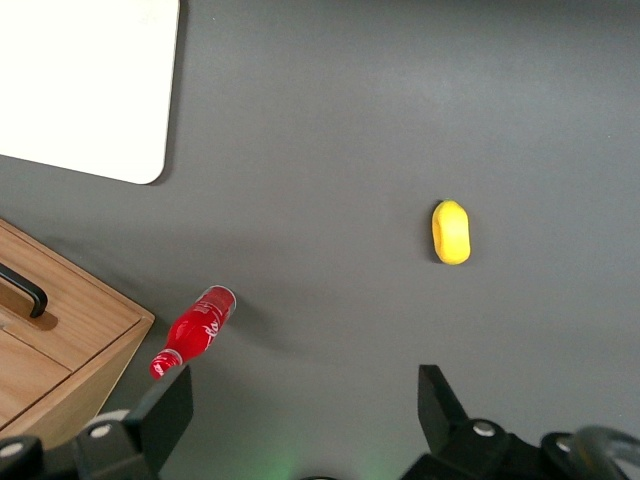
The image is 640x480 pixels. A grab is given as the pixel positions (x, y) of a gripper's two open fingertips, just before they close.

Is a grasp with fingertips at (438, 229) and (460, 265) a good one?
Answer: No

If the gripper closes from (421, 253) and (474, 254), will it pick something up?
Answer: Yes

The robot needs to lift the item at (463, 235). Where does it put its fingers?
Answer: [[425, 233], [470, 229]]

